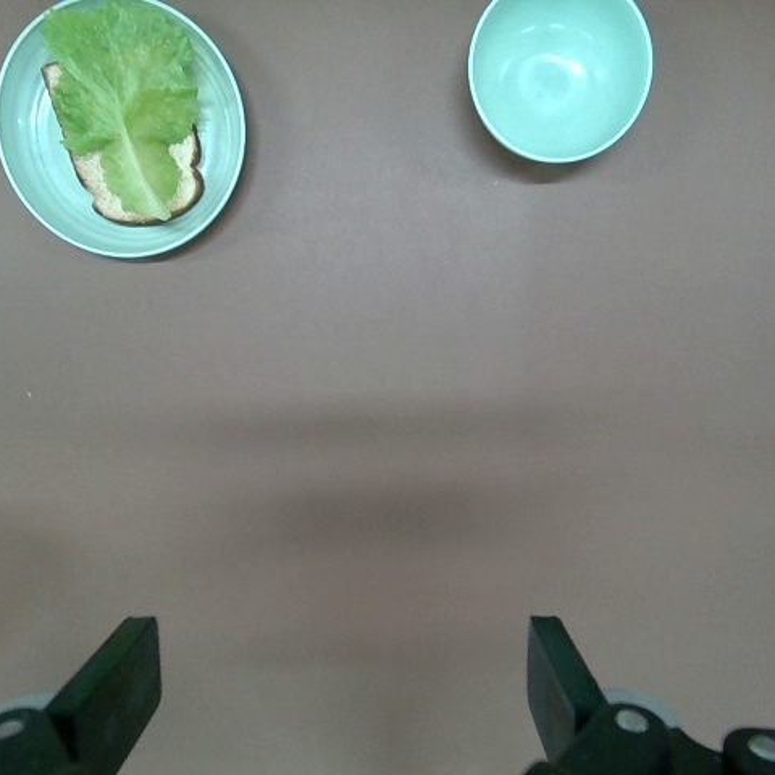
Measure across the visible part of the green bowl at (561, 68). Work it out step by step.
Real size ~ 13.2 cm
Edge pixels: (469, 81), (651, 81)
Apparent size = 651 - 469 = 182 px
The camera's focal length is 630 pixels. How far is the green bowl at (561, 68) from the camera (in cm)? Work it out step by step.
Depth = focal length * real size / apparent size = 630 * 13.2 / 182 = 45.7 cm
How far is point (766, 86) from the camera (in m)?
0.502
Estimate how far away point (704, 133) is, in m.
0.509
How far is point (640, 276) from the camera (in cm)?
52.8
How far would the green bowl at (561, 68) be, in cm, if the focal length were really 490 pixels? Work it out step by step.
Depth = focal length * real size / apparent size = 490 * 13.2 / 182 = 35.5 cm
